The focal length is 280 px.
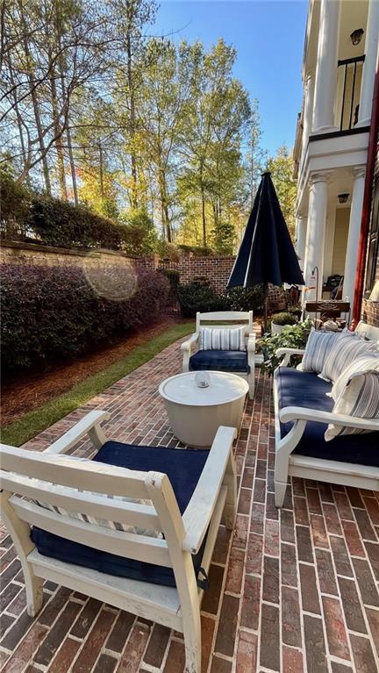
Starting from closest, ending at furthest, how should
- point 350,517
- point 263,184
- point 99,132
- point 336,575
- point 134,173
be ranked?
point 336,575 < point 350,517 < point 263,184 < point 99,132 < point 134,173

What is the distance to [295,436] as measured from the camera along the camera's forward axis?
1736 millimetres

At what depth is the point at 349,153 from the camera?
460cm

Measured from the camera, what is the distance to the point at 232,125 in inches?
497

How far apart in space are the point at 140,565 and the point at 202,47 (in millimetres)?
16235

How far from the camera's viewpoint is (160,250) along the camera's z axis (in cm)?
1111

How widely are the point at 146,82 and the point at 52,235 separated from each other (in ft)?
29.0

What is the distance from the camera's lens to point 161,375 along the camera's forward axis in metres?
4.19

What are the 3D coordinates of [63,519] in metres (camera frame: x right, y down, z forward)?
(-0.46, 0.66, 1.02)

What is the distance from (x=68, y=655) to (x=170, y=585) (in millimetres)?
597

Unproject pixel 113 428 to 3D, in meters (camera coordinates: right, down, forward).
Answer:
(-0.76, 0.92, 2.81)

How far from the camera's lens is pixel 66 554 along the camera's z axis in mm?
1122

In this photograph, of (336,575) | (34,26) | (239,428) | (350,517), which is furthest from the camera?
(34,26)

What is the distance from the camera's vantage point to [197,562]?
108 centimetres

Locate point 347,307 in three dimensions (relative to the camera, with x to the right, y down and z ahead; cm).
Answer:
(246, -45, 437)

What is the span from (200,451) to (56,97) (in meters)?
8.48

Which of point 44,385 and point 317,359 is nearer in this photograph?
point 317,359

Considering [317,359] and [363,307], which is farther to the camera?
[363,307]

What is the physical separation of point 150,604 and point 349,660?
83 centimetres

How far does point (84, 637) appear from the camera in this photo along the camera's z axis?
120 cm

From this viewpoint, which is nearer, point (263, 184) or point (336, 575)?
point (336, 575)

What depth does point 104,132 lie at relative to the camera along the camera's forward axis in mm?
8453

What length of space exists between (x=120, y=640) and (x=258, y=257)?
11.5 feet
